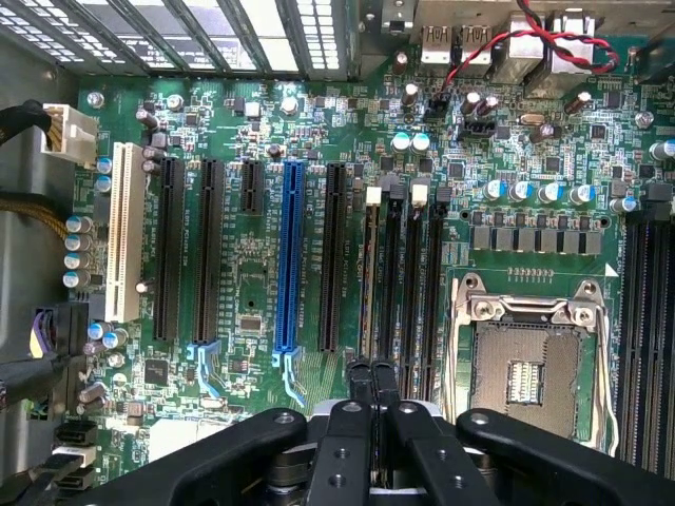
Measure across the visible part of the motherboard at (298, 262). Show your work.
Actual size ≈ 26.6 cm
Endpoints: (86, 274), (624, 244)
Apparent size = sqrt((624 - 86)^2 + (274 - 244)^2) = 539 px
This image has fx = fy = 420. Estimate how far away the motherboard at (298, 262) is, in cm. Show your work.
Distance = focal length * actual size / apparent size = 420 * 26.6 / 539 = 20.7 cm
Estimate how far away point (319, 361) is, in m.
0.205
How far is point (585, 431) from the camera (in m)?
0.197
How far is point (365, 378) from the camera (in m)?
0.140
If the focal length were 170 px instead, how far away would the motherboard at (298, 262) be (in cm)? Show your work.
Distance = focal length * actual size / apparent size = 170 * 26.6 / 539 = 8.4 cm
